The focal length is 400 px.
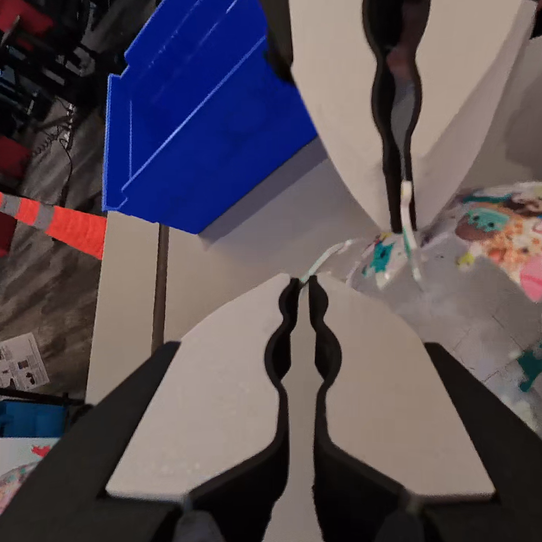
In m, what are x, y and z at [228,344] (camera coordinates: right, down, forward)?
(-0.010, 0.018, 0.094)

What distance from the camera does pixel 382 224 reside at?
115 millimetres

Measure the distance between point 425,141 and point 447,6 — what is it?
31 mm

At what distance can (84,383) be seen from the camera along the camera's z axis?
208.2 cm

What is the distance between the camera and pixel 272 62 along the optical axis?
0.501 ft

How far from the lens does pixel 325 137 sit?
4.65 inches

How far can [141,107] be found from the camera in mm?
522

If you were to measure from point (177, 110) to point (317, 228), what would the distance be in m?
0.310

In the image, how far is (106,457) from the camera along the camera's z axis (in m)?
0.068

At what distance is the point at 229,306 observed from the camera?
0.358 ft

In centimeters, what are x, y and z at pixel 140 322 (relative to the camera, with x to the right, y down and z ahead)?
(-16.0, 6.8, 50.2)

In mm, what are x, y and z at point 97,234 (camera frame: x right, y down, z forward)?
(-769, -145, 1875)

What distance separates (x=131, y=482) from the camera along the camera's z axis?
64 millimetres

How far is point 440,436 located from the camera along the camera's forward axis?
6.7cm

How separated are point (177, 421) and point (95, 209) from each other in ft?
9.471
